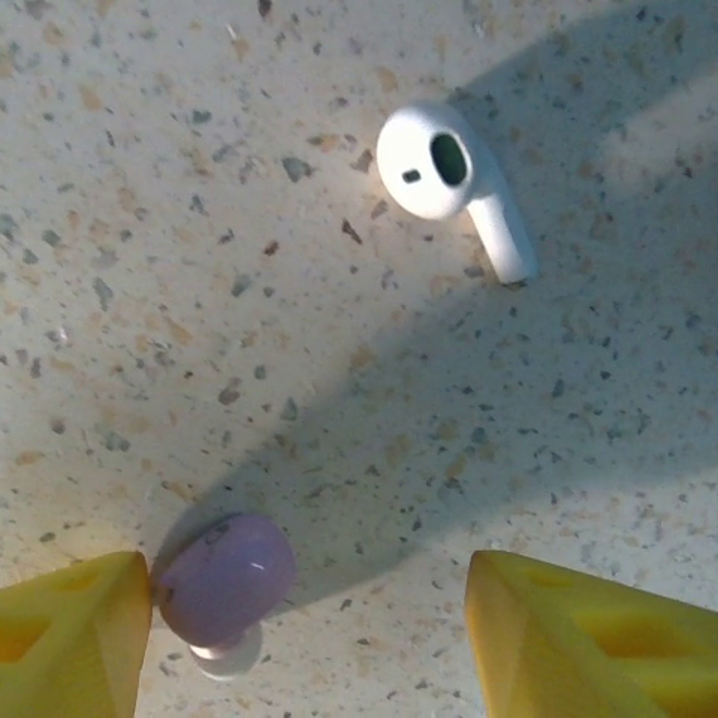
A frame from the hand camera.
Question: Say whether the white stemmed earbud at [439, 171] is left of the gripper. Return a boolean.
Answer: false

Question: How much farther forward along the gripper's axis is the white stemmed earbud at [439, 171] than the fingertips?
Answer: 0.7 centimetres

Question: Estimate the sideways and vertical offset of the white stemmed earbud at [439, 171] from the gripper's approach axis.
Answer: right by 1.6 centimetres and up by 6.2 centimetres

